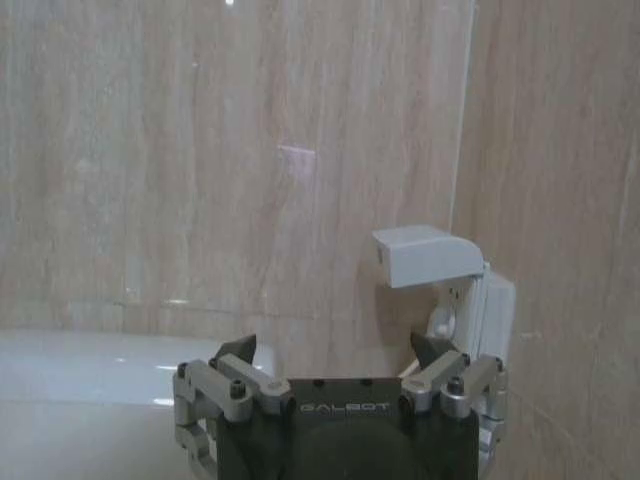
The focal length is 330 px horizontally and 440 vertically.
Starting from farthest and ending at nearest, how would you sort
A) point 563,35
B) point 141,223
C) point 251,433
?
point 141,223 → point 563,35 → point 251,433

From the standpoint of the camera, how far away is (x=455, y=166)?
469mm

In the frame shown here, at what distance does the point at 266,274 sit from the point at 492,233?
0.991 ft

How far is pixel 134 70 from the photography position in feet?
1.349

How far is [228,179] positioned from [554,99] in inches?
15.35

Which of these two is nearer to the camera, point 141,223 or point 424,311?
point 141,223

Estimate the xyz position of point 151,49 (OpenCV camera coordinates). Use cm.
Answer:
(-22.3, -19.4, 41.3)

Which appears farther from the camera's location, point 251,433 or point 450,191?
point 450,191

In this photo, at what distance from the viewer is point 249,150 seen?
1.416 ft

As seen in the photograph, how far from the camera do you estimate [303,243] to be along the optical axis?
0.442 meters

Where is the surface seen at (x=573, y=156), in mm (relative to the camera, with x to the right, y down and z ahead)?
(250, -70, 320)

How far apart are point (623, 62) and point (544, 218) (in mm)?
120

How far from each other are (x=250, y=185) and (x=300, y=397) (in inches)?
13.17

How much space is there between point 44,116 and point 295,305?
0.364m

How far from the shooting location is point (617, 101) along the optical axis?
11.27 inches

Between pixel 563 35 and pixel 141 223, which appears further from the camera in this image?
pixel 141 223

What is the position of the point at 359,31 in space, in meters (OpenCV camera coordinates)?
(0.050, -0.228, 0.448)

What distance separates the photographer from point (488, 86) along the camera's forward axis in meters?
0.457

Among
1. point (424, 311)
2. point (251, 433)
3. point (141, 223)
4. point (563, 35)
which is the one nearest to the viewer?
point (251, 433)

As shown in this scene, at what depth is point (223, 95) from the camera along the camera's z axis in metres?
0.426

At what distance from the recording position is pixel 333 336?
461 mm

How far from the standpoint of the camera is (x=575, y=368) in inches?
12.12

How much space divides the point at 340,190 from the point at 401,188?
0.088 m
